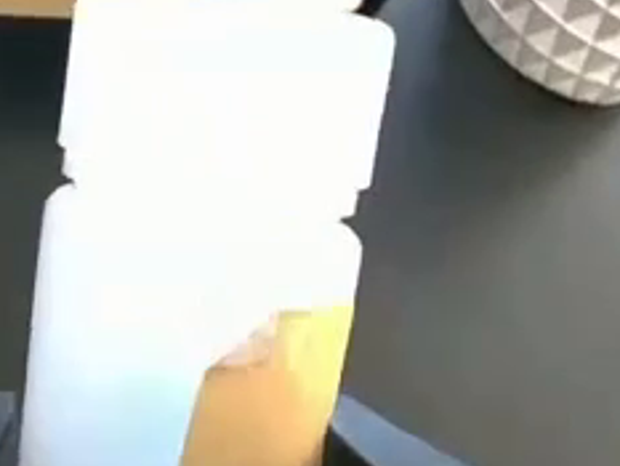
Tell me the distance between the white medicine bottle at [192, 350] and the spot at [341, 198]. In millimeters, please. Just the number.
21
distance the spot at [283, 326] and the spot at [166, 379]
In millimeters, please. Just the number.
12
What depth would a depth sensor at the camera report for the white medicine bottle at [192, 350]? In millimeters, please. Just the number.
78
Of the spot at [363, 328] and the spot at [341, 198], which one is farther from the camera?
spot at [363, 328]
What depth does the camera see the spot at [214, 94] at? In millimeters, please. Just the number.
76
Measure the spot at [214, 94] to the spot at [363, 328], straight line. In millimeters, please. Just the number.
285
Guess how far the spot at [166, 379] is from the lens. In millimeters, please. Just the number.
78
